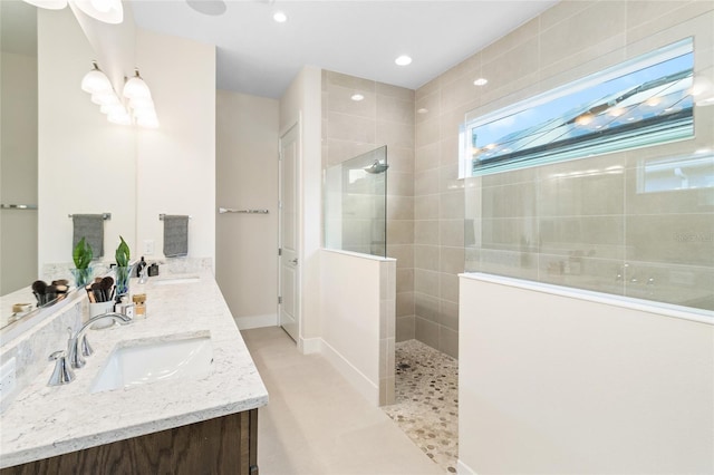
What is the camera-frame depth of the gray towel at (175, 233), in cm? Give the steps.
Edges: (175, 215), (175, 257)
Real size across the view ≈ 34.0 cm
Size in pixels = 257 - 215 = 42 px
Focal length ≈ 320 px
Distance from the camera = focal length × real size / size in pixels = 320 × 34.0 / 42 = 259.0 cm
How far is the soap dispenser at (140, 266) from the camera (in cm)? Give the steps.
Edges: (144, 258), (136, 275)
Real size across the view ≈ 13.7 cm
Size in pixels = √((144 - 136)² + (275 - 258)²) = 19 px
Distance from the camera = focal length × real size / size in pixels = 320 × 13.7 / 19 = 230.7 cm
